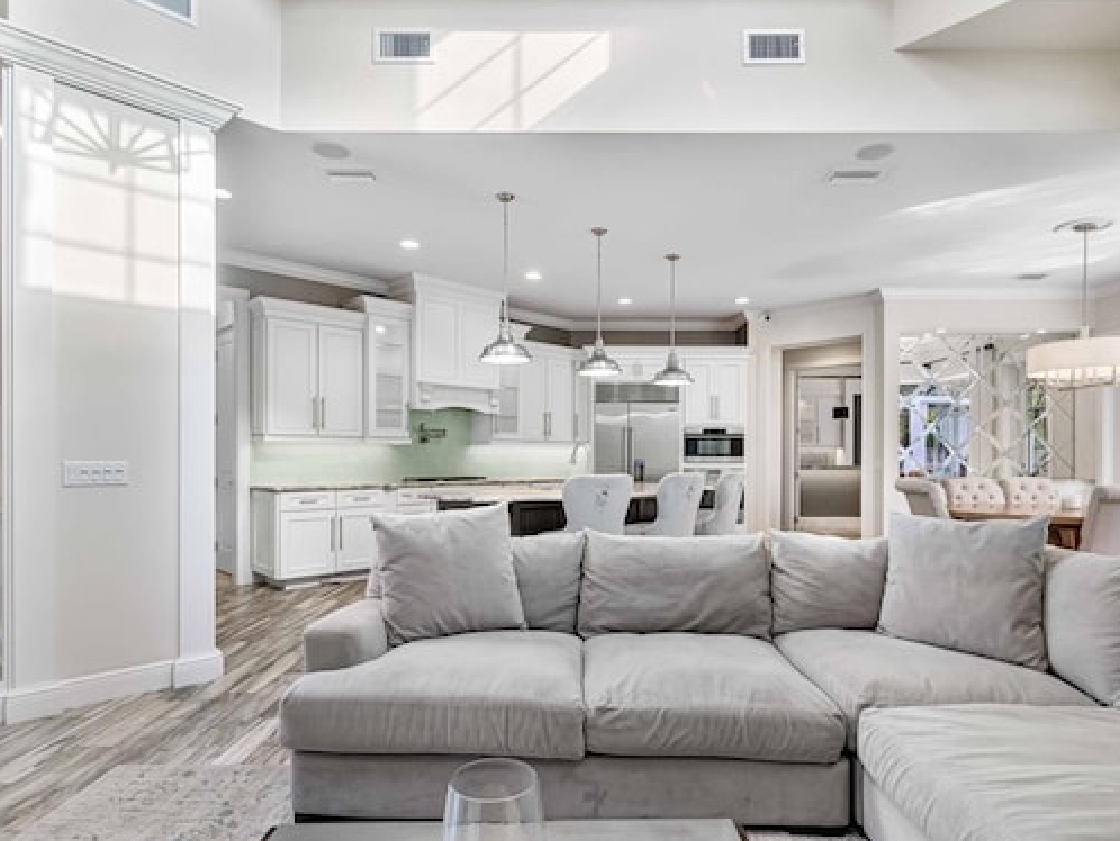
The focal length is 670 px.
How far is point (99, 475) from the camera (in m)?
2.971
